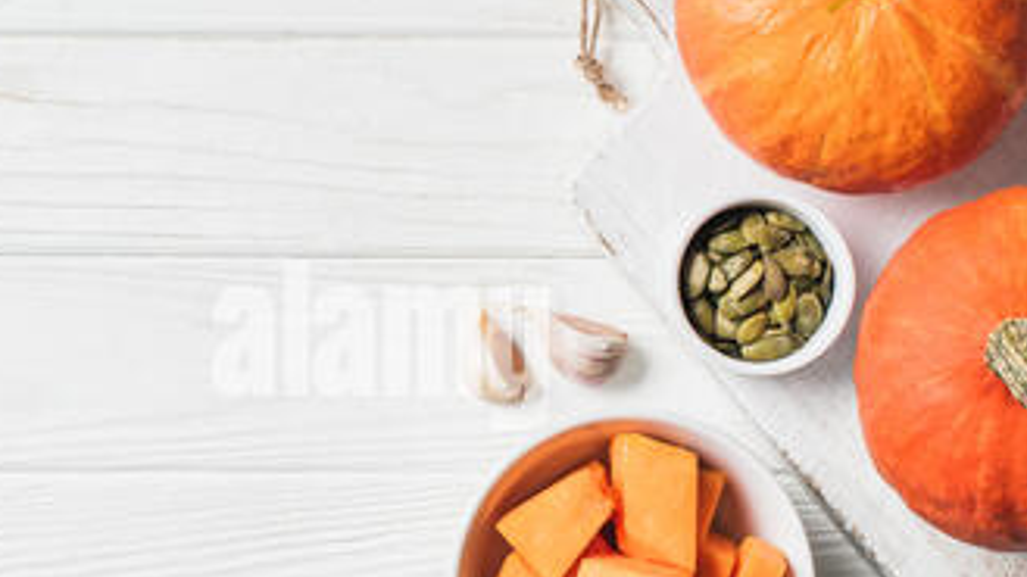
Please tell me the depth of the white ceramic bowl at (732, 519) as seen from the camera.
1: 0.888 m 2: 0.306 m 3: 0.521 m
1

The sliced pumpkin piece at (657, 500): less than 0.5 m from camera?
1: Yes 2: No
2

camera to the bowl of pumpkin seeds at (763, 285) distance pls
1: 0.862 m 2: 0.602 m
1

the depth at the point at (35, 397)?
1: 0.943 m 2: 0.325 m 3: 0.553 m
1

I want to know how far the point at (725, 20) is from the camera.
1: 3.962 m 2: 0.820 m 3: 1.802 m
2

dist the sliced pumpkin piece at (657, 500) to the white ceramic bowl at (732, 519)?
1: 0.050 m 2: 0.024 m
1

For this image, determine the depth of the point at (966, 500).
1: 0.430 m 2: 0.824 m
2

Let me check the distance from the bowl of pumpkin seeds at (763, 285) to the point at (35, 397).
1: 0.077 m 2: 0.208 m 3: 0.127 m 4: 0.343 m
4

